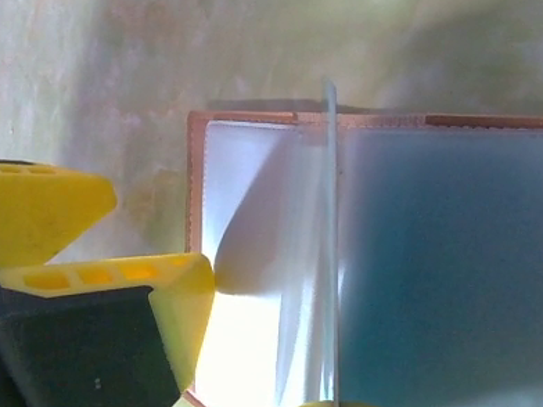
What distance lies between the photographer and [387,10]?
13.3 cm

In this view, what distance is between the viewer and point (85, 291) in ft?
0.450

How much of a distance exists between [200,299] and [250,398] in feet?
0.123

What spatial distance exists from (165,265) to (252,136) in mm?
48

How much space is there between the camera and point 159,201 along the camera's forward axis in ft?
0.744

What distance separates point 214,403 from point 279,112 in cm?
10.4

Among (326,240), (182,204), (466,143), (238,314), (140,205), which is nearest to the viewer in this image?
(466,143)

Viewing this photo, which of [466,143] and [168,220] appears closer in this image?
[466,143]

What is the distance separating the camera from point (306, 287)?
15.0 centimetres

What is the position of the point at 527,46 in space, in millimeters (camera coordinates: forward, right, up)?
(103, 51, 31)

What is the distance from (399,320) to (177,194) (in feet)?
0.384

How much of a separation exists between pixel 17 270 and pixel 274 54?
0.094 metres

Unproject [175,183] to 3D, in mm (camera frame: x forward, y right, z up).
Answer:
(216, -37, 8)

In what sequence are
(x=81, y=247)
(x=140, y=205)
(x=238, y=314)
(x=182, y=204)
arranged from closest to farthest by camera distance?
(x=238, y=314), (x=182, y=204), (x=140, y=205), (x=81, y=247)

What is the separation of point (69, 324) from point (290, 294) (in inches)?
2.31

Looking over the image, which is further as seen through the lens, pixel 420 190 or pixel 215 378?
pixel 215 378

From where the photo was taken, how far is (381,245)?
0.128 m

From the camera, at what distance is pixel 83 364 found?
134mm

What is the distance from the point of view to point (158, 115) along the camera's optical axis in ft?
0.753

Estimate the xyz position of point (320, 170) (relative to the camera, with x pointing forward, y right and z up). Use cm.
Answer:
(14.6, 1.3, 0.9)

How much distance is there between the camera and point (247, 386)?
17.4 centimetres

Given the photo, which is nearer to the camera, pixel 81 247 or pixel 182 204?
pixel 182 204

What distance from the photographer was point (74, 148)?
0.310 m
